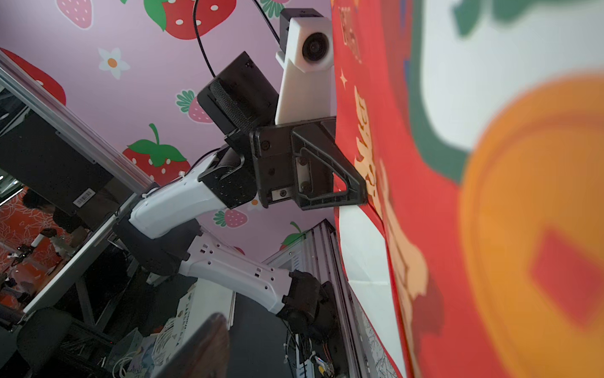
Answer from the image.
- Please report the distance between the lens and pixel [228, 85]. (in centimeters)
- 27.5 cm
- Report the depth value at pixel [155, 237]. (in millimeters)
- 454 mm
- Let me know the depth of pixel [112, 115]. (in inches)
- 27.5 in
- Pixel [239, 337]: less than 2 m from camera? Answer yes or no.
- yes
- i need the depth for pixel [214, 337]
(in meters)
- 0.088 m
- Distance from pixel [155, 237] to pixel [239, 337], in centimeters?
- 46.2 cm
